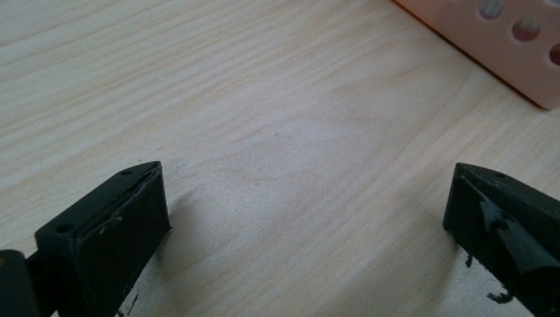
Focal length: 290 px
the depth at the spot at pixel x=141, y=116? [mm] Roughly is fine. About 140 millimeters.
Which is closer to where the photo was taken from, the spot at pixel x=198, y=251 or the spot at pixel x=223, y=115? The spot at pixel x=198, y=251.
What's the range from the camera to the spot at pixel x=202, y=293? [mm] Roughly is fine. About 110 millimeters.
